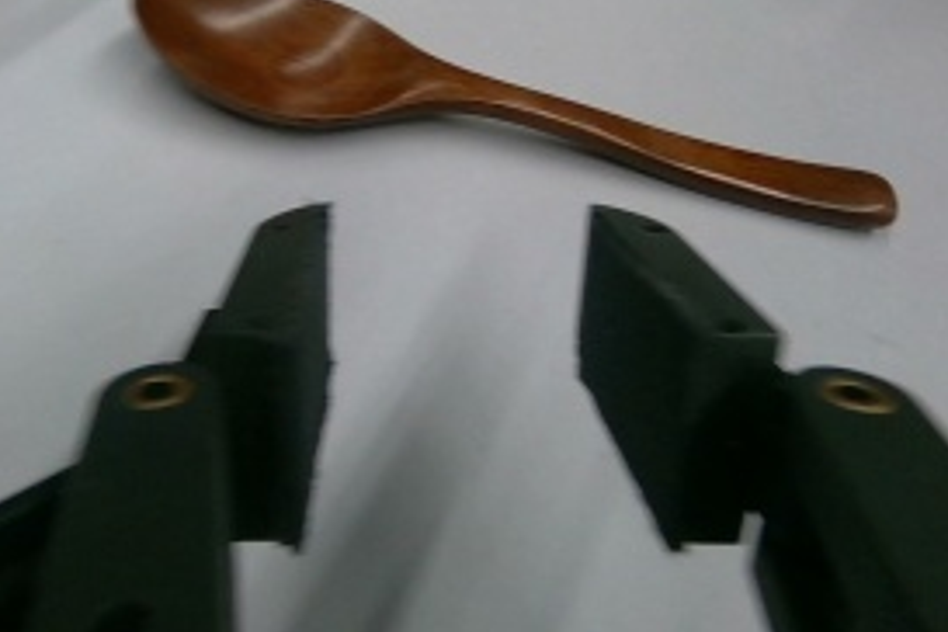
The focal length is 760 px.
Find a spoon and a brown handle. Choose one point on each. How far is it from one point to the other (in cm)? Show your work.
Spoon: at (276, 53), depth ≈ 16.8 cm
Brown handle: at (824, 192), depth ≈ 17.5 cm
Gap in the image plane ≈ 13.1 cm
Depth gap = 17.5 - 16.8 = 0.7 cm
Distance = √(gap in the image plane² + depth gap²) = √(13.1² + 0.7²) = 13.1 cm
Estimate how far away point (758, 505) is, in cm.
7.3
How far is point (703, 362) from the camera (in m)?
0.07
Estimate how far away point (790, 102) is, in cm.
20.6
